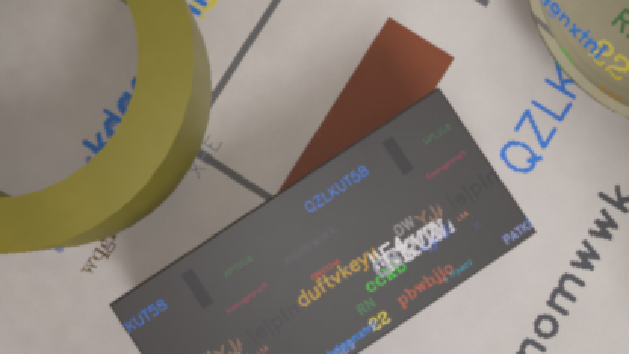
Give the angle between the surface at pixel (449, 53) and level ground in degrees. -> 0
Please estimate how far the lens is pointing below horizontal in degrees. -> 86
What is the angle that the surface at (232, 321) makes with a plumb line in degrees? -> 90
